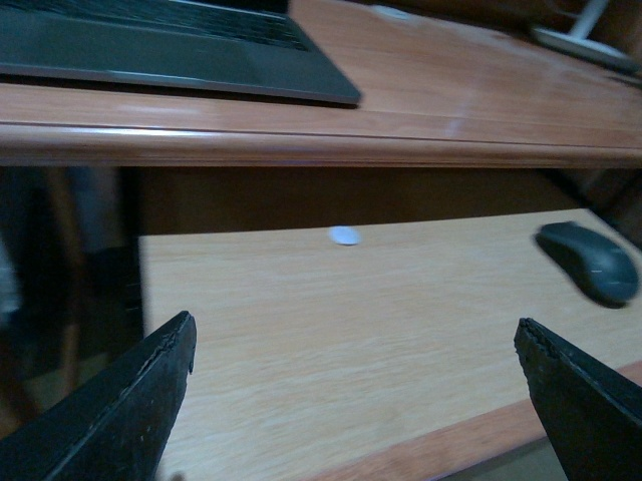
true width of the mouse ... 48 millimetres
